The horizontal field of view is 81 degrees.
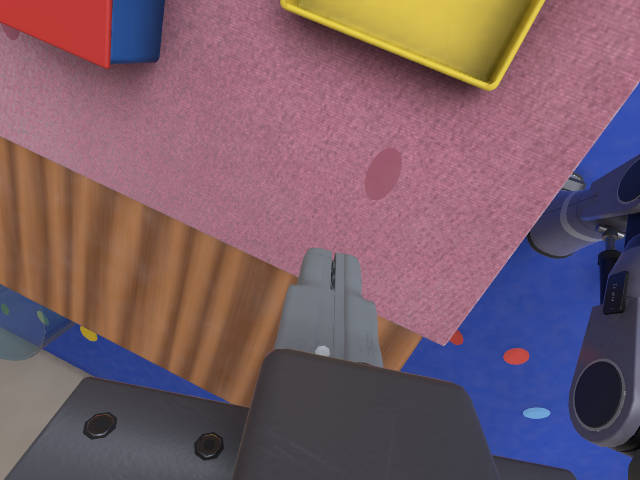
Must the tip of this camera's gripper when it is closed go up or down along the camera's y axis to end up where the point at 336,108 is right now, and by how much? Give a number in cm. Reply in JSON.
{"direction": "up", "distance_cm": 12.5}

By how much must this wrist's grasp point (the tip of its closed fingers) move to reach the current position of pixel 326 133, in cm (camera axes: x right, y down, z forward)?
(0.3, -10.8, 16.3)

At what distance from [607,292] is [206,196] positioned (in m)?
0.586

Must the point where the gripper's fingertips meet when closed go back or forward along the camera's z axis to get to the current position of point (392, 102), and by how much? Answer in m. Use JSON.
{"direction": "forward", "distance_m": 0.138}

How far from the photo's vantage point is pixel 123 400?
0.213 feet

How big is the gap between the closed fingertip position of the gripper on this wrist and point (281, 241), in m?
0.229

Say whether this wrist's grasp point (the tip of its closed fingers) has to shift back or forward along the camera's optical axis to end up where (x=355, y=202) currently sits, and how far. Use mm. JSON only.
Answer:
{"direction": "forward", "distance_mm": 183}

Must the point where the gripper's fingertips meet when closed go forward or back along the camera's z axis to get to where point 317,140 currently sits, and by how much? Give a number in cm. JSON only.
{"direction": "forward", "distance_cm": 16.8}

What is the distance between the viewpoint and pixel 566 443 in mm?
1352

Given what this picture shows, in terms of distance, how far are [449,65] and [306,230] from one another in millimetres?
186

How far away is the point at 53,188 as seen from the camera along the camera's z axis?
44.7 cm

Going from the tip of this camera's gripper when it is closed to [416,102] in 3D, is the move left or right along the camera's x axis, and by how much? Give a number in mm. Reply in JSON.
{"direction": "right", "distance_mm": 72}

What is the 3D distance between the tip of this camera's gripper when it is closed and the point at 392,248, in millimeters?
203

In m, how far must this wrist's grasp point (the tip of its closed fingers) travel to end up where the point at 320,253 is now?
0.017

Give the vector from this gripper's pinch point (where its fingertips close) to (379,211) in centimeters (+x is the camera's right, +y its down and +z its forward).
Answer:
(5.1, -4.2, 18.0)

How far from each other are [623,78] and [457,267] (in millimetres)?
178

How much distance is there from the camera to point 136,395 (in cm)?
6.6

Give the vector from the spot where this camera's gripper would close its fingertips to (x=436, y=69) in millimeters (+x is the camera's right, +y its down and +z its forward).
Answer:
(75, -131, 93)

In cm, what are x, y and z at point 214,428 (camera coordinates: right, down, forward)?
(-1.8, 3.2, 6.4)

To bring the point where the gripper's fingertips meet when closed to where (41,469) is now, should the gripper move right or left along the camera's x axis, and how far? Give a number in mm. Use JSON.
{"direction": "left", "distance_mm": 42}
